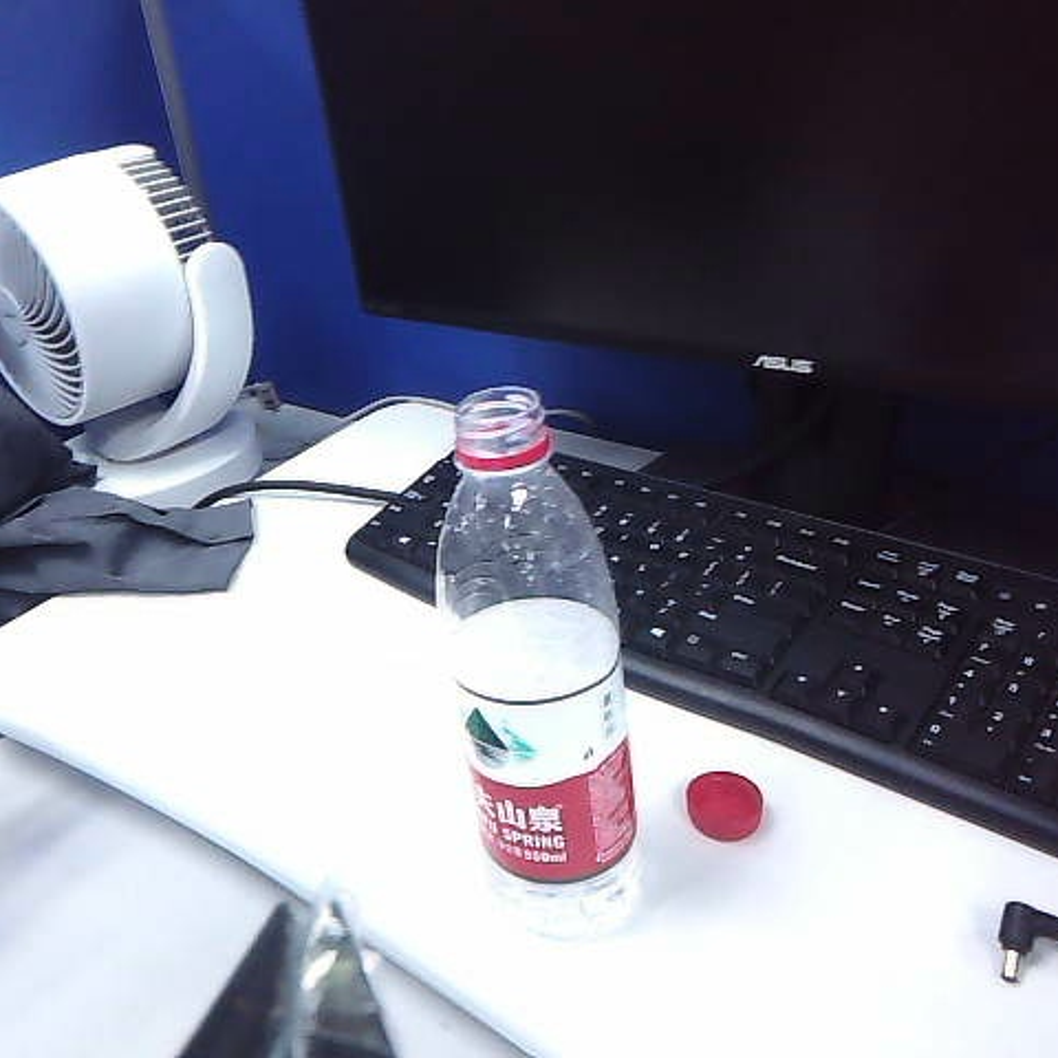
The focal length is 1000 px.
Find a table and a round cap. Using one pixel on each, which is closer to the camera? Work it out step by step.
Table: at (234, 706), depth ~ 56.5 cm
Round cap: at (728, 805), depth ~ 44.3 cm
Comparison: 44.3 < 56.5
Closer to the camera: round cap
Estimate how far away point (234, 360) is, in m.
0.81
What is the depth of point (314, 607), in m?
0.64
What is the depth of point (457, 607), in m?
0.34
